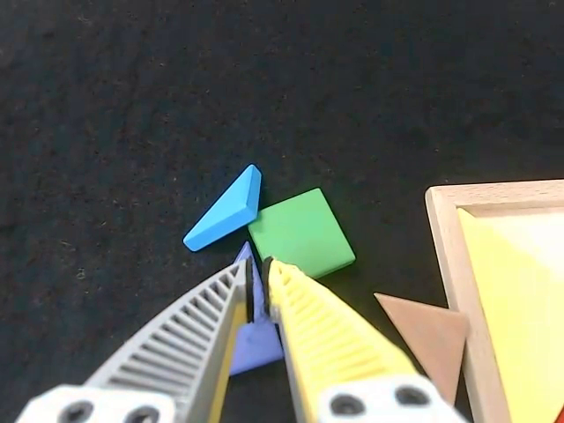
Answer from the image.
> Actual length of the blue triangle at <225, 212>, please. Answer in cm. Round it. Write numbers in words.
four centimetres
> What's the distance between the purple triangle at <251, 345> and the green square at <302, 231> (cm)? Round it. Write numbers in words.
five centimetres
